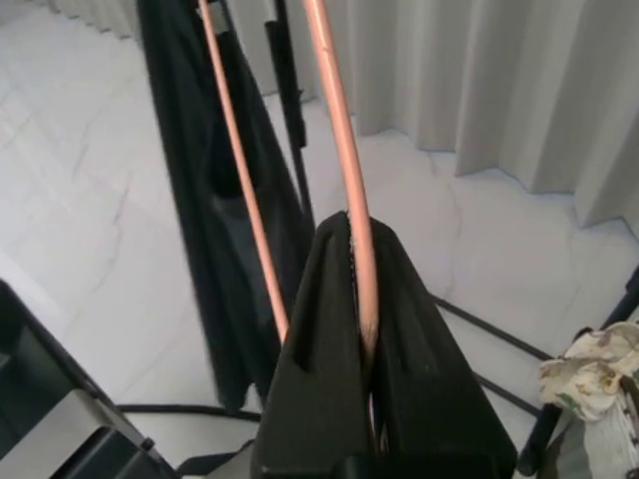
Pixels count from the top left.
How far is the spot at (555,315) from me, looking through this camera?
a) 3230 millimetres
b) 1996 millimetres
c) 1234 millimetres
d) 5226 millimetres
c) 1234 millimetres
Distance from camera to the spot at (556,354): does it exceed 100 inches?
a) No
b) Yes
a) No
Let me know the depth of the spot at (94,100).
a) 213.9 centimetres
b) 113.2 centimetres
a) 213.9 centimetres
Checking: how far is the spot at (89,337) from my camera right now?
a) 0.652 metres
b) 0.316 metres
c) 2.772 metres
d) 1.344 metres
d) 1.344 metres
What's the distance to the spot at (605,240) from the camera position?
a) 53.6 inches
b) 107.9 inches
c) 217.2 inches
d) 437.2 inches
a) 53.6 inches
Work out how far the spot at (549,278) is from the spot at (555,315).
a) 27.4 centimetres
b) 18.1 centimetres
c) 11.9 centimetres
c) 11.9 centimetres
